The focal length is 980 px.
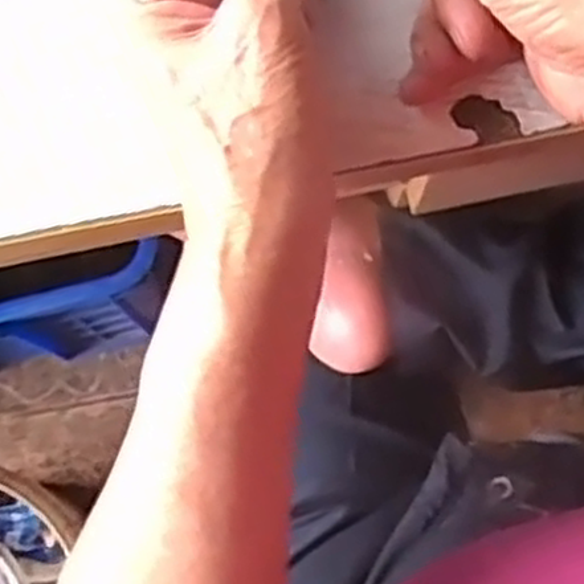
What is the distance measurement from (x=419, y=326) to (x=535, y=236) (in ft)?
0.281

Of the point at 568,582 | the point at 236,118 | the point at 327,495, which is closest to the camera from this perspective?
the point at 236,118

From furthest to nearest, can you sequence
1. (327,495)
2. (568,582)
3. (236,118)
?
(327,495)
(568,582)
(236,118)

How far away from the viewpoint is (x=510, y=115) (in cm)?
38.7

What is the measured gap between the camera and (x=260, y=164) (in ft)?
1.001

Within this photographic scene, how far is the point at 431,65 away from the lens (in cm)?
36.3

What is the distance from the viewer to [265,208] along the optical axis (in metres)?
0.310

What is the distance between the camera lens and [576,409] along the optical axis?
3.625 ft

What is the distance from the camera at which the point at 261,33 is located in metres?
0.299

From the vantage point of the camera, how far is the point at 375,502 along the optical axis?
0.529m

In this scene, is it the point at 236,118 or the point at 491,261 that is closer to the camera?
the point at 236,118

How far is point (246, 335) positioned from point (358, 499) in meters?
0.239

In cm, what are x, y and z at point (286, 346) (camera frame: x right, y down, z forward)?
(-0.2, 1.8, 33.5)

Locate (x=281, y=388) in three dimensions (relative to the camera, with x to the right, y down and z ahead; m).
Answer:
(-0.004, 0.033, 0.339)

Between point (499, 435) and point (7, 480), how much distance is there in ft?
1.749

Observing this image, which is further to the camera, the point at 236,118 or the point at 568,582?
the point at 568,582

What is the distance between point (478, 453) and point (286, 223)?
237mm

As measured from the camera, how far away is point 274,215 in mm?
311

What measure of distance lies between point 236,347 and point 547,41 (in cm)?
14.2

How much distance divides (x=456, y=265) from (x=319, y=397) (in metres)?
0.110

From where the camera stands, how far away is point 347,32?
1.298ft

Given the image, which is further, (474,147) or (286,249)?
(474,147)

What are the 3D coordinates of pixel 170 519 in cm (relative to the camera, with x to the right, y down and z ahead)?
(-3.9, 7.3, 32.2)
